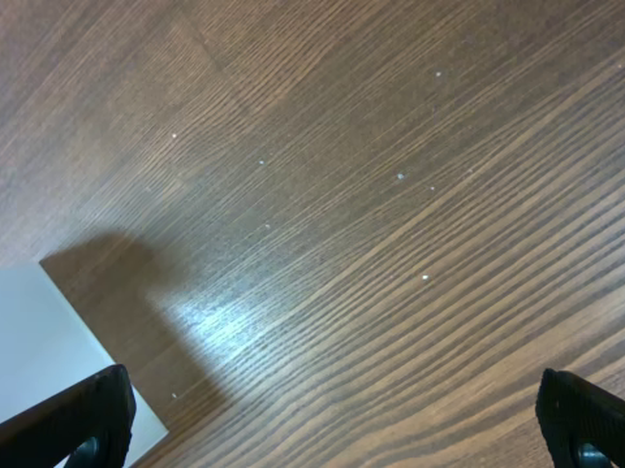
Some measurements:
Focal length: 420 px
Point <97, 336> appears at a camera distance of 0.36 meters.
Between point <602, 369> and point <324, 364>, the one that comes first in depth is point <602, 369>.
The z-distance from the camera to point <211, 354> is 0.33 meters.
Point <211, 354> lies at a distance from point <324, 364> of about 0.09 meters.
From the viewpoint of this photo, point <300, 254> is 0.30 meters away.
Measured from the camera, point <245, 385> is 0.32 meters away.
